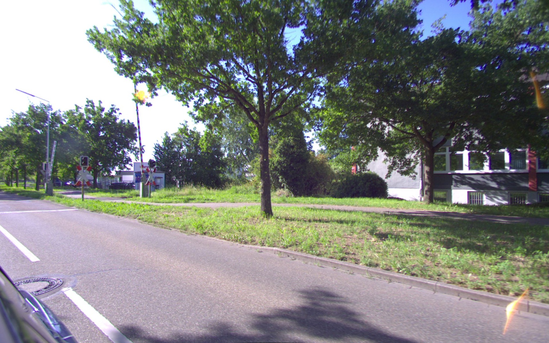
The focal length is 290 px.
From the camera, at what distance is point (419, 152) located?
777 inches

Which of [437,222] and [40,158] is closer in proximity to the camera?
[437,222]

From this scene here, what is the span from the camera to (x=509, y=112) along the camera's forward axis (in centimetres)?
1020

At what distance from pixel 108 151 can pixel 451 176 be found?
142 ft

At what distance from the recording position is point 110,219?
34.2 feet

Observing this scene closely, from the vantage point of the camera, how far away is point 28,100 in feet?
118

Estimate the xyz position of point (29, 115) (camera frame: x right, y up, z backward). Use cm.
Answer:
(-2930, 655, -3463)

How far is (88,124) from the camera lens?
4310 centimetres

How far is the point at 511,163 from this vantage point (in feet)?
62.6

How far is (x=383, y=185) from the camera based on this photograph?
20664mm

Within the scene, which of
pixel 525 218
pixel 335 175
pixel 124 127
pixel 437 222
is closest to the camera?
pixel 437 222

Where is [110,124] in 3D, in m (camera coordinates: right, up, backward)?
(-24.75, 6.91, -44.08)

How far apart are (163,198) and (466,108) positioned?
714 inches

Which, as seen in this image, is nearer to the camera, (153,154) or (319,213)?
(319,213)

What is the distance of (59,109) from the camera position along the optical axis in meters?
36.8

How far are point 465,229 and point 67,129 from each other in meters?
46.2

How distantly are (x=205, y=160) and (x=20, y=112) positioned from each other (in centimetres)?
2275

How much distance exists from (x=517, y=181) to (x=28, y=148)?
47121 mm

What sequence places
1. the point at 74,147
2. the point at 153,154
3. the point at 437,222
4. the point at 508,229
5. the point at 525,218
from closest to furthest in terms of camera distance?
the point at 508,229 → the point at 437,222 → the point at 525,218 → the point at 74,147 → the point at 153,154

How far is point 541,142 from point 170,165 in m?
37.9

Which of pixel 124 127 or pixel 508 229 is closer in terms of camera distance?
pixel 508 229

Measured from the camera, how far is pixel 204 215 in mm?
11013

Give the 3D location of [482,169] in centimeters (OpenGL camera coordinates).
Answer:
(1488, 10, -2002)
